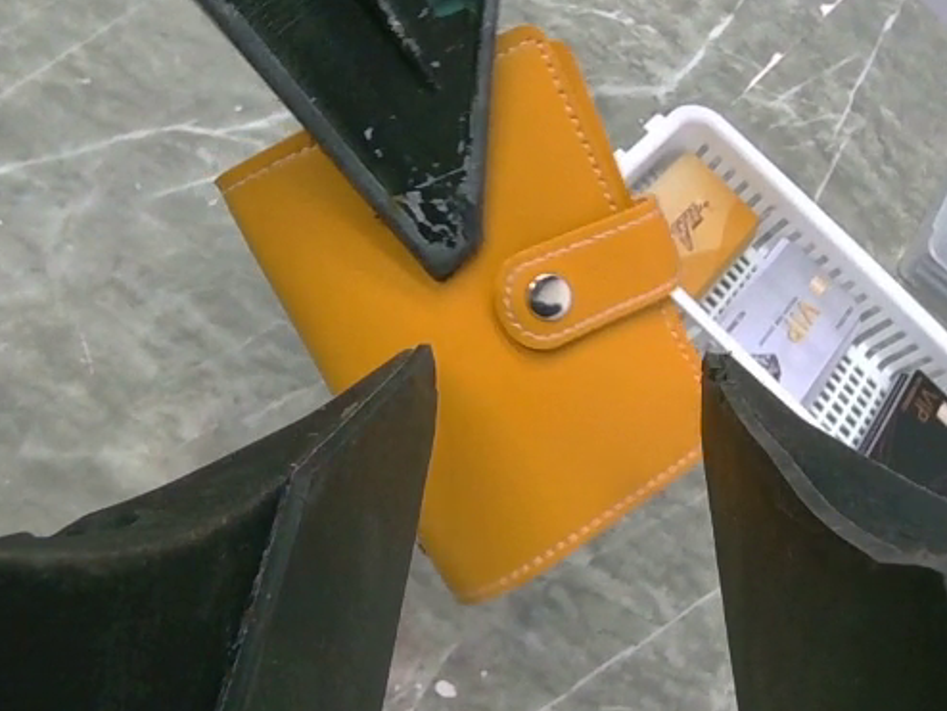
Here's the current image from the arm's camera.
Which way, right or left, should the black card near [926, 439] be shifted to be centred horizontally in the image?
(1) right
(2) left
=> 2
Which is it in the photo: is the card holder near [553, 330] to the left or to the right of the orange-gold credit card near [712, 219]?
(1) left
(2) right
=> 1
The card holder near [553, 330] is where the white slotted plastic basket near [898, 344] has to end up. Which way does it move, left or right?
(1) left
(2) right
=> 1
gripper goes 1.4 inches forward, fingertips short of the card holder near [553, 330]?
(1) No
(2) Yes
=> 1
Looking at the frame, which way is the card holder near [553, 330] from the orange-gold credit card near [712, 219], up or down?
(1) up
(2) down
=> 2
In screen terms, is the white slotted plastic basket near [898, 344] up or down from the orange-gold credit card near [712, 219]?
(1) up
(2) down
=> 2
